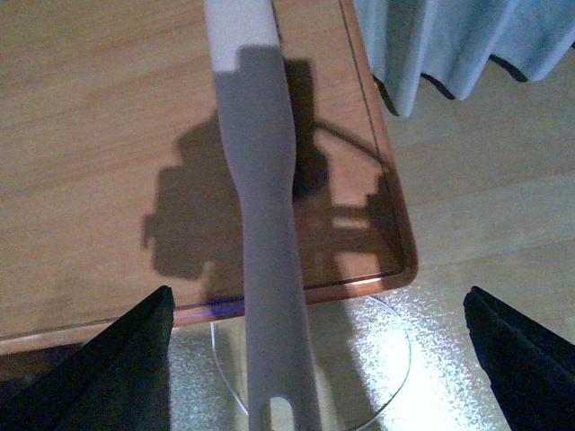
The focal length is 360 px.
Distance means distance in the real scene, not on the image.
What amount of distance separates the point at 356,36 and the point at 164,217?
173 mm

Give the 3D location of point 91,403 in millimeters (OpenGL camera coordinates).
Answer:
(-36, -34, -65)

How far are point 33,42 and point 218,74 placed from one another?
0.209 metres

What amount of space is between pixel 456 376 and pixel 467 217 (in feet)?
0.990

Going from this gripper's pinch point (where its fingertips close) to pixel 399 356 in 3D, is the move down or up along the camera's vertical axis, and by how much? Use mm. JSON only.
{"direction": "down", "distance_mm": 236}

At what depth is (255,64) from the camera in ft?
0.594

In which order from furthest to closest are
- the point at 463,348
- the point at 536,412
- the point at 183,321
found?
the point at 463,348 > the point at 183,321 > the point at 536,412

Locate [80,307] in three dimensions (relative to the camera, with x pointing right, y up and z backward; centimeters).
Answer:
(-13.2, -5.7, -22.8)

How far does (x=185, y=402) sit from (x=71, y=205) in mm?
623

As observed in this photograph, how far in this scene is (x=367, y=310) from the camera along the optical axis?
2.287ft

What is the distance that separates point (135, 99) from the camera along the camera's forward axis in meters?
0.257

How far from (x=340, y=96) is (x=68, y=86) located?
0.206 metres

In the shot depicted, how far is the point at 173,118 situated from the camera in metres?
0.247

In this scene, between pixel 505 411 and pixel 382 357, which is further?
pixel 382 357

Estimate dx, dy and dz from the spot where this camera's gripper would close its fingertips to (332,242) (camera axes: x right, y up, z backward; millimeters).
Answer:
(19, 9, -107)

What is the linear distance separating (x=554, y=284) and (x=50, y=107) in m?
0.796

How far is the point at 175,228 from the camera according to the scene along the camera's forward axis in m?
0.229

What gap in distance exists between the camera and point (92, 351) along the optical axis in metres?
0.072

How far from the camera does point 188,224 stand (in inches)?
8.96

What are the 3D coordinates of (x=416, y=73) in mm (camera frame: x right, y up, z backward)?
(216, 244, -593)

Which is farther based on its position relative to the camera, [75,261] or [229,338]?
[229,338]

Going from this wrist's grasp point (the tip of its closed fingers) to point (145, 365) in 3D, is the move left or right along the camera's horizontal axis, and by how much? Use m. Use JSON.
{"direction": "left", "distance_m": 0.041}

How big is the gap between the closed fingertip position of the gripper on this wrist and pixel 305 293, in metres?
0.107

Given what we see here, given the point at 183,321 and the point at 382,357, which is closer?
the point at 183,321

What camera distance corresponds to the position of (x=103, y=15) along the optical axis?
0.281 meters

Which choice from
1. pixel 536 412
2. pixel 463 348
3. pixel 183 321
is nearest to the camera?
pixel 536 412

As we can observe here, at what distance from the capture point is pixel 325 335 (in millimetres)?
700
